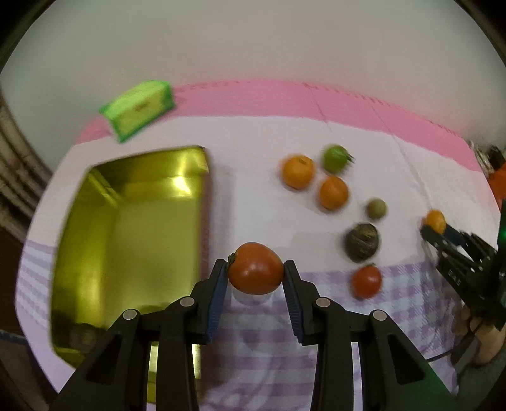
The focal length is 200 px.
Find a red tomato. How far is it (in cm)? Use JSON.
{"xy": [255, 268], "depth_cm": 10.5}
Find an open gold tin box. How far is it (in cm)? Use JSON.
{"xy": [126, 240], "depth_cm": 18.5}
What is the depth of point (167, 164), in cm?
20.5
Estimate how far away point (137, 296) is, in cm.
15.6
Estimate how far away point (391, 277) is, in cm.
16.3
